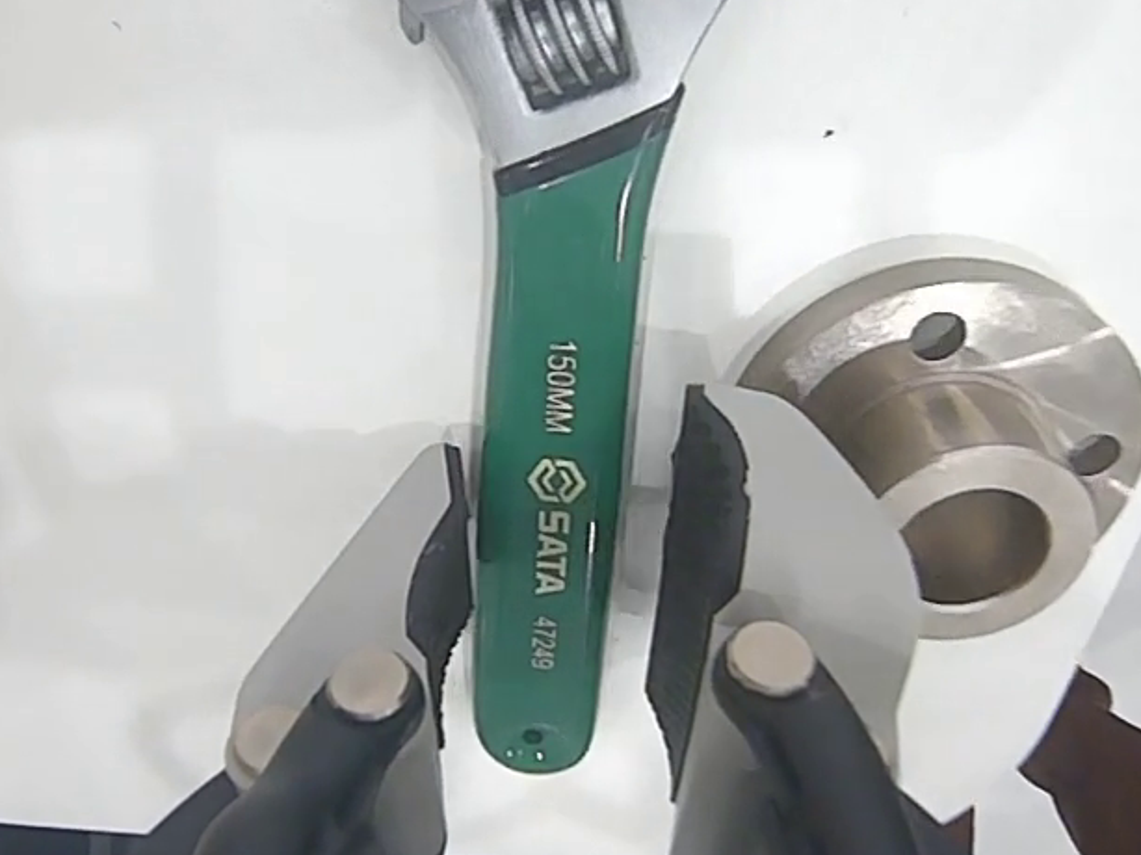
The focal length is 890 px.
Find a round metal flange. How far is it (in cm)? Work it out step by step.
Position in the image: (972, 387)
Edge pixels: (866, 275), (1082, 566)
Apparent size = √((1082 − 866)² + (566 − 275)²) = 362 px
Actual size ≈ 4.4 cm
Distance = focal length × actual size ÷ apparent size = 890 × 4.4 ÷ 362 = 10.8 cm
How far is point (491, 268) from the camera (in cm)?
11.3
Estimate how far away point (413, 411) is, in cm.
12.5
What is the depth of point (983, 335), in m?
0.11
